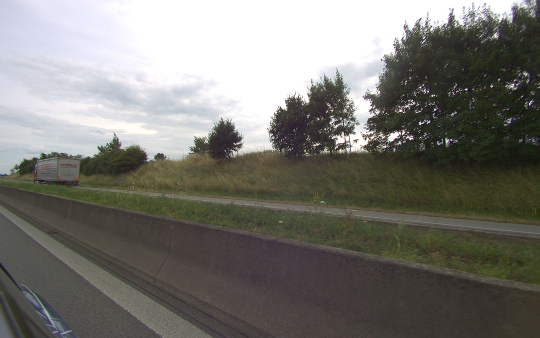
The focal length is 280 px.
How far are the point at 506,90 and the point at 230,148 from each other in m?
26.6

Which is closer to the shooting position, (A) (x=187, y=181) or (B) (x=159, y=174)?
(A) (x=187, y=181)

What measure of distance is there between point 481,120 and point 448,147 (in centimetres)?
238

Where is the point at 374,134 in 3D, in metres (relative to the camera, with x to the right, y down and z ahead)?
(9.29, -2.80, 24.03)

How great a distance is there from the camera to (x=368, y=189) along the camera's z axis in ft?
65.1

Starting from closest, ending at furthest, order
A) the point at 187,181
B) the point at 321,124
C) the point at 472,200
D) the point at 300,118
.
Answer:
the point at 472,200, the point at 321,124, the point at 300,118, the point at 187,181

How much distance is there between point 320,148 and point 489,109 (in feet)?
39.7

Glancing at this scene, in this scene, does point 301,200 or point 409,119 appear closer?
point 409,119

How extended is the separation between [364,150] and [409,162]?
5.44 metres

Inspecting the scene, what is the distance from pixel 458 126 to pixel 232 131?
79.5ft

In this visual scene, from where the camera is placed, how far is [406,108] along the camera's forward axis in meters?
19.4

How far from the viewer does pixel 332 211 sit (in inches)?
548

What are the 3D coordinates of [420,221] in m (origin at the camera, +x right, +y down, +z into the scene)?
(5.92, 1.99, 10.70)

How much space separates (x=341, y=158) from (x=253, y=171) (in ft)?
30.1

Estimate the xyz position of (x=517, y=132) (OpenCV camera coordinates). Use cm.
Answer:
(1391, -192, 1550)

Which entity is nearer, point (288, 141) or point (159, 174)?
point (288, 141)

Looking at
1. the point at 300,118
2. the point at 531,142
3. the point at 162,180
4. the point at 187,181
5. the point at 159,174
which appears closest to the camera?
the point at 531,142

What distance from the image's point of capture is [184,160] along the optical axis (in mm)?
45045

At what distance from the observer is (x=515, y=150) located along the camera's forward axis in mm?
16600

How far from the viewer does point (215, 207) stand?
49.5ft

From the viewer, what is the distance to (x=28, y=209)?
1038cm

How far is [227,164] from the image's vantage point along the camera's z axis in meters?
35.5

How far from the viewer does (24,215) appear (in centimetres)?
1023
